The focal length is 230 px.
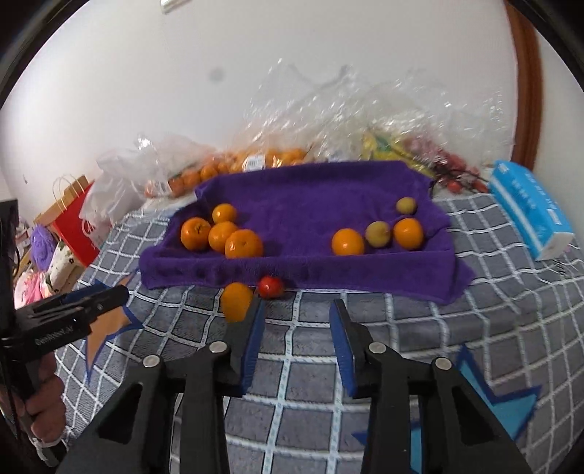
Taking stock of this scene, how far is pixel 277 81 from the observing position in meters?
0.318

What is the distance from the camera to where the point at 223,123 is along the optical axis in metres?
0.445

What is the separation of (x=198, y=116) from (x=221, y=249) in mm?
394

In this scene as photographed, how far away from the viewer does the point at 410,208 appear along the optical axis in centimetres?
25.2

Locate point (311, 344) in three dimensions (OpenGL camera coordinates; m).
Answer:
(0.012, -0.078, -0.171)

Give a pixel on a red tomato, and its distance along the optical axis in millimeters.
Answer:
(271, 286), 202 millimeters

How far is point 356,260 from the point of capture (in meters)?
0.189

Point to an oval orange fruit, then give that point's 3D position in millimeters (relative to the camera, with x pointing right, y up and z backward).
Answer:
(236,302), at (-53, -48, -191)

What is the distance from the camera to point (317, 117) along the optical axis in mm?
368

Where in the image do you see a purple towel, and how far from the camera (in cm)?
[314, 197], 32.7 cm

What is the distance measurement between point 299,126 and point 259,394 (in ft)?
1.378

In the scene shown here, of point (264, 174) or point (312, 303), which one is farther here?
point (264, 174)

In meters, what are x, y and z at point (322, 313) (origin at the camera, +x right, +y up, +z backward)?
(0.023, -0.059, -0.195)

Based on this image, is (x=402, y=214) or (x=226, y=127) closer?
(x=402, y=214)

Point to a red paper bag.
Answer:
[73,215]

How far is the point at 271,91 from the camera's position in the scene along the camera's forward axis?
0.338 meters

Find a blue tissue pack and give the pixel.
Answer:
(529,212)

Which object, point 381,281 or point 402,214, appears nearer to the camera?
point 381,281

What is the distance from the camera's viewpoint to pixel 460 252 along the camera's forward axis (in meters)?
0.208

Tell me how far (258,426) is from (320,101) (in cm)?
47.3

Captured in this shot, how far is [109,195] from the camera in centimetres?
44.9

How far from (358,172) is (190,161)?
31.6 cm
